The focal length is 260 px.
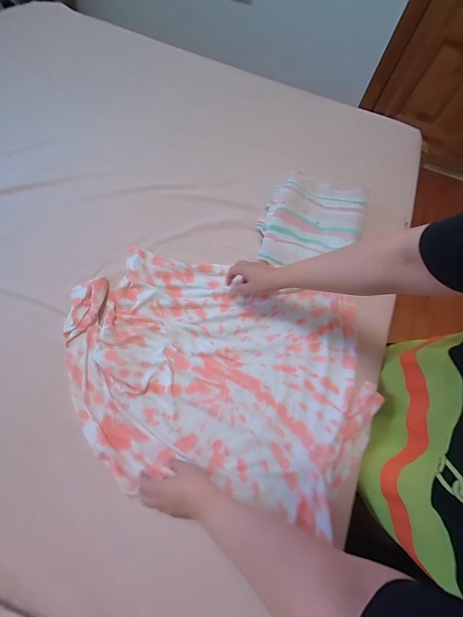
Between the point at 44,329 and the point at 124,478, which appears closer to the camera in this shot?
the point at 124,478

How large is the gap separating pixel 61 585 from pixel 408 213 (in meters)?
1.234

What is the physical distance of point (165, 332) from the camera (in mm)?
651

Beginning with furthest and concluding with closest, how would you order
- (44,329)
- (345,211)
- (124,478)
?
(345,211), (44,329), (124,478)

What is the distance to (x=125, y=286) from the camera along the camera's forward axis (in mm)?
669

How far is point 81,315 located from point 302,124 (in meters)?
0.996

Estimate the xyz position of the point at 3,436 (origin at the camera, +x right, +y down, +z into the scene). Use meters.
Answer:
(-0.551, 0.309, 0.620)

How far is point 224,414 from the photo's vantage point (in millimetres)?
598

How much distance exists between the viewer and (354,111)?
2.962 ft

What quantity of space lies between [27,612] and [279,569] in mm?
514

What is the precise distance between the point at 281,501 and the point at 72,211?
0.884 m

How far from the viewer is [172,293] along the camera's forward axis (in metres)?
0.689

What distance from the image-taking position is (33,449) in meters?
0.624

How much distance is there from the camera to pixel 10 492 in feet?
1.890

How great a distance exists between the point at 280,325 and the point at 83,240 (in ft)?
1.938

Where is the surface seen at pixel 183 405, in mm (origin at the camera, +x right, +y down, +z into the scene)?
(-113, 225, 599)

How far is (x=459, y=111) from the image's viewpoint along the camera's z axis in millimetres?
1268

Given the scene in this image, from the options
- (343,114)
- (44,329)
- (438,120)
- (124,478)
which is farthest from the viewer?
(438,120)

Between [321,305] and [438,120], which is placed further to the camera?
[438,120]

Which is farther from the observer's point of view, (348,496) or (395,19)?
(395,19)

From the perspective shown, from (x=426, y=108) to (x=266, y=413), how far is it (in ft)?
5.626

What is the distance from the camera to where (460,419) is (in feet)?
1.494

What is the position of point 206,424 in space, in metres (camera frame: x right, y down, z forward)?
(-0.057, 0.265, 0.587)
